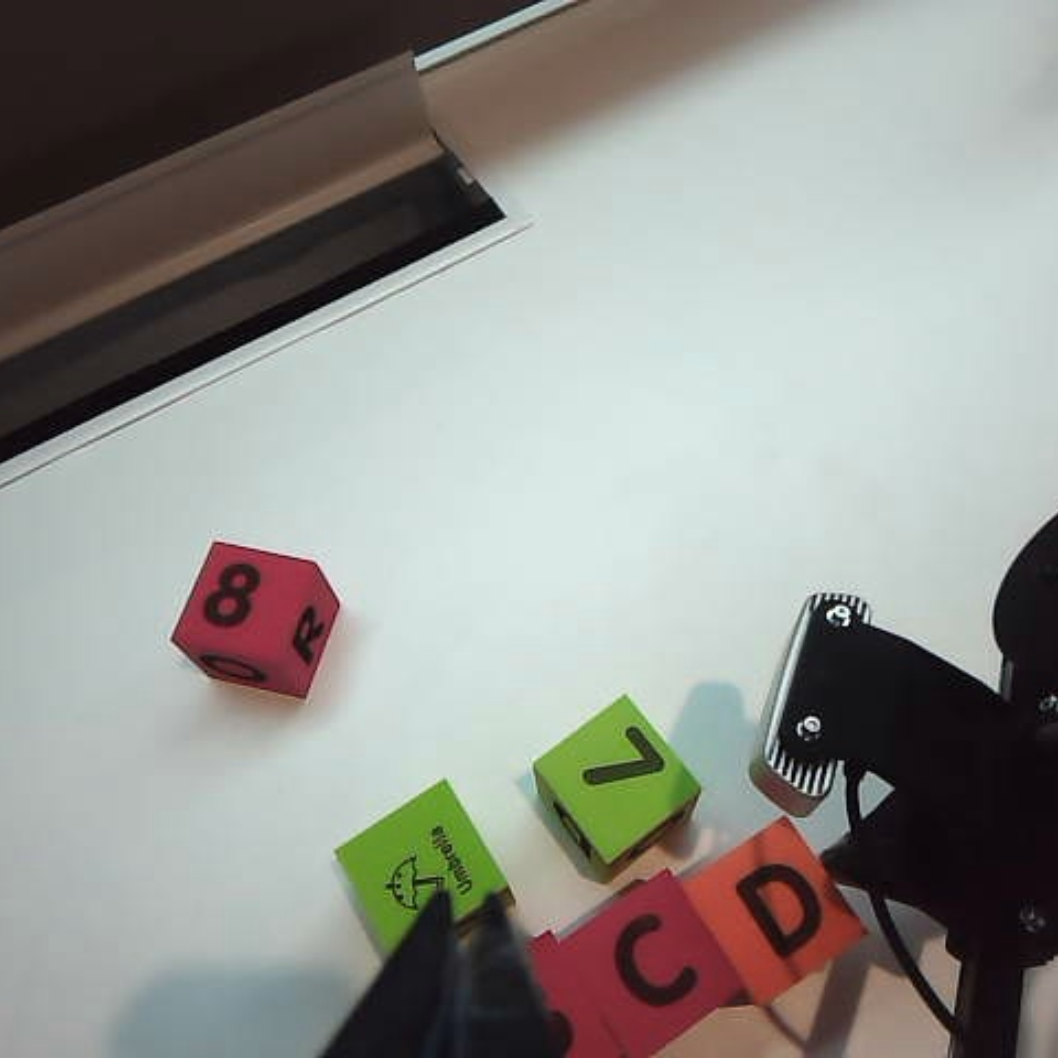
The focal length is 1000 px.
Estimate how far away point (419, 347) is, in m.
0.575
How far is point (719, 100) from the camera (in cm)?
65.9
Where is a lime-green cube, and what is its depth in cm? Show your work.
Pixel: (613, 781)
Edges: (575, 733), (656, 838)
Size in the image = sqrt((656 - 575)**2 + (838 - 733)**2) = 133 px
True size ~ 5.2 cm
Depth = focal length * true size / size in the image = 1000 * 5.2 / 133 = 39.1 cm
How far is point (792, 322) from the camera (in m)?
0.574
